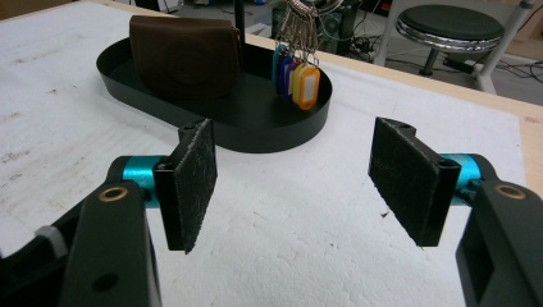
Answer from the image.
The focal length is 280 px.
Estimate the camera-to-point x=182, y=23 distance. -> The camera is 271 mm from point x=182, y=23.
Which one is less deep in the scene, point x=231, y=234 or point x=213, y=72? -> Point x=231, y=234, I think.
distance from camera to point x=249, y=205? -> 219 mm from the camera.
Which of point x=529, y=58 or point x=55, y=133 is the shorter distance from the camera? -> Point x=55, y=133.
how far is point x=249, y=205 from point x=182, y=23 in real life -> Approximately 189 mm.
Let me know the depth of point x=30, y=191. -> Its depth is about 226 mm.
